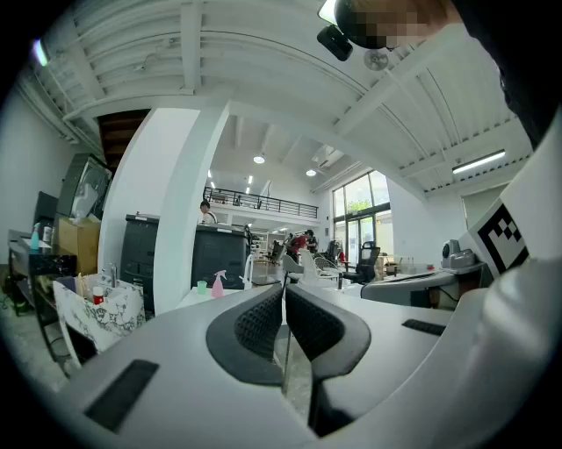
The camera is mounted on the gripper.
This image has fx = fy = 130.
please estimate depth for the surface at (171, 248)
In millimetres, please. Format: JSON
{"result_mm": 733}
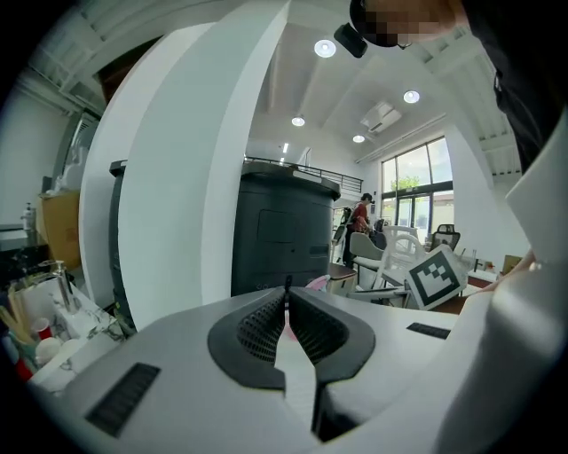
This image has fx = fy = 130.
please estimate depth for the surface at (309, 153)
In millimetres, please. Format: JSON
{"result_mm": 5913}
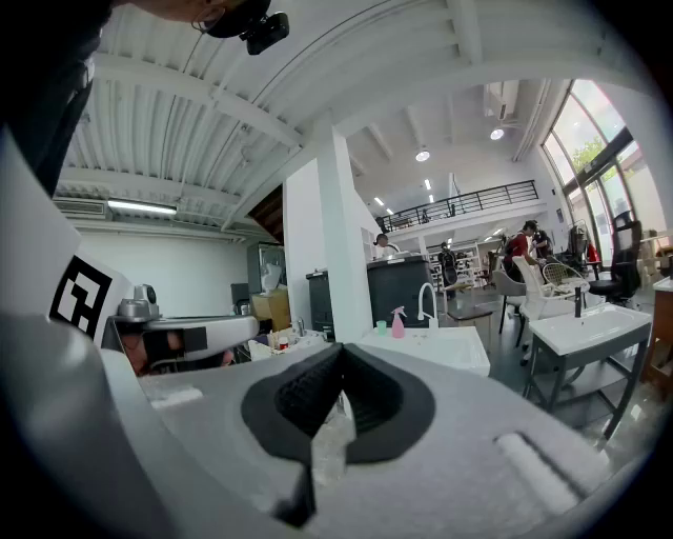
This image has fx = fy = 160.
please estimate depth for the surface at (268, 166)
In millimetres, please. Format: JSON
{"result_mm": 1859}
